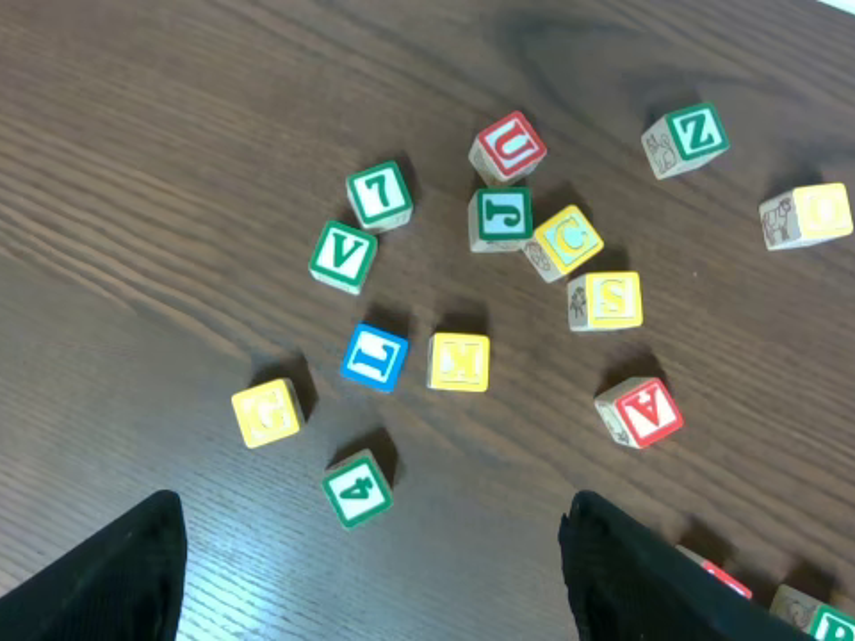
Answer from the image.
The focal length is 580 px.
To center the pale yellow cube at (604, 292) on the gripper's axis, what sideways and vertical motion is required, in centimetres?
The alignment correction needed for the pale yellow cube at (604, 292) in the gripper frame is 12.9 cm to the right and 5.3 cm down.
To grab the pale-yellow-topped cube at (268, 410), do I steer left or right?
The pale-yellow-topped cube at (268, 410) is positioned to the gripper's left.
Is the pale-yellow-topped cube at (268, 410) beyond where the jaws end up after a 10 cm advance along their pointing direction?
Yes.
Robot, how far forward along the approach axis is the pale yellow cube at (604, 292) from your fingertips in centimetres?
In the gripper's forward direction, the gap from the tips to the pale yellow cube at (604, 292) measures 22.0 cm.
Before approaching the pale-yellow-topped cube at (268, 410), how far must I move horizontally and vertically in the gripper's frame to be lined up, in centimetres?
To center the pale-yellow-topped cube at (268, 410) on the tool axis, the gripper moves 5.4 cm to the left and 10.7 cm down.
